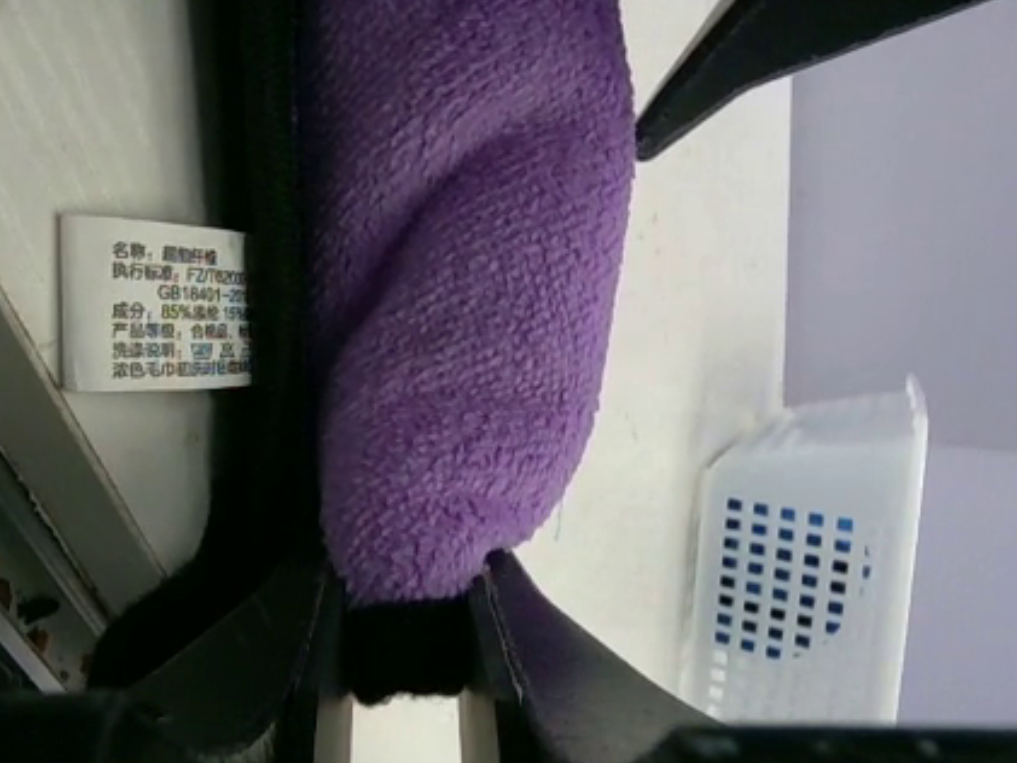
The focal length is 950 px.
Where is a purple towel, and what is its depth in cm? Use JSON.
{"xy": [469, 85], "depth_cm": 11.4}
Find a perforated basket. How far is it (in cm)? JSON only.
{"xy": [812, 501], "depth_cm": 46.6}
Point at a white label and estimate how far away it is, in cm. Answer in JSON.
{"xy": [150, 288], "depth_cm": 12.2}
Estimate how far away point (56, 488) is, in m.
0.121
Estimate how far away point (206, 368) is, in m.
0.130
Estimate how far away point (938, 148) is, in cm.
72.7
